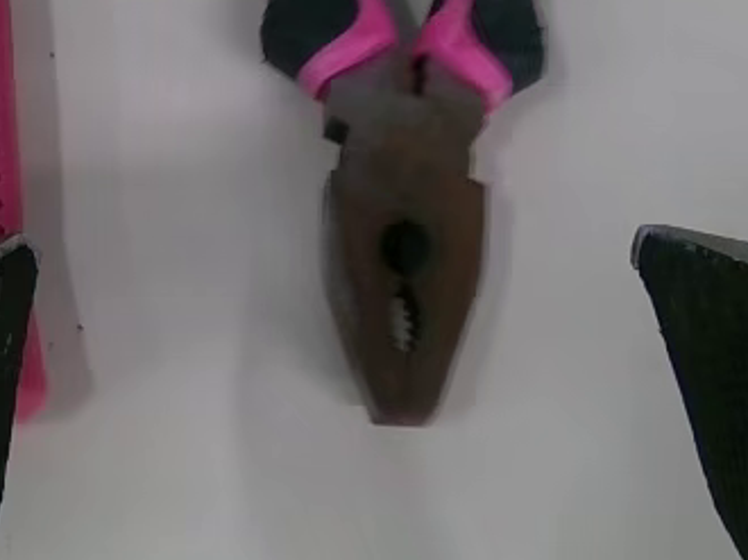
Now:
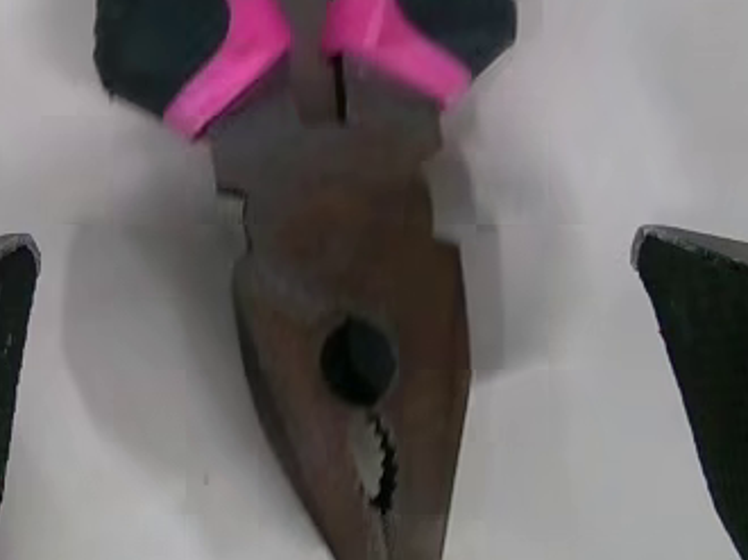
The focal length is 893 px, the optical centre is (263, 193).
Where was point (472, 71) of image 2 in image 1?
[514, 83]
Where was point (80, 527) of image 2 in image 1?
[177, 347]
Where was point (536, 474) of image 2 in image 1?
[520, 379]
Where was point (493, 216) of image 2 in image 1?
[514, 196]
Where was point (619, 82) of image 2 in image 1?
[616, 127]
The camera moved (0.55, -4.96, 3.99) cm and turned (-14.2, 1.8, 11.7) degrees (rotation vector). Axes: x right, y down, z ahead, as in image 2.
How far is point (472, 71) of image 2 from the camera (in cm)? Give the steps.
Match in image 1: (514, 83)
Lens distortion: small
Without the rotation = (514, 83) rotated by (14.2, -1.8, -11.7) degrees = (448, -201)
Shift in y = -201 - 71 = -272 px
Pixels from centre = -201 - 193 = -394 px
Depth = (focal length * move down - pixels from centre * move ahead) / shift = (893 * (-4.96) - (-394) * 3.99) / (-272) = (-4429.28 - (-1572.06)) / (-272) = -2857.22 / (-272) = 10.5 cm
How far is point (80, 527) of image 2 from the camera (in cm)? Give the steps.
Match in image 1: (177, 347)
Lens distortion: small
Without the rotation = (177, 347) rotated by (14.2, -1.8, -11.7) degrees = (160, 143)
Shift in y = 143 - 527 = -384 px
Pixels from centre = 143 - 193 = -50 px
Depth = (focal length * move down - pixels from centre * move ahead) / shift = (893 * (-4.96) - (-50) * 3.99) / (-384) = (-4429.28 - (-199.5)) / (-384) = -4229.78 / (-384) = 11.0 cm
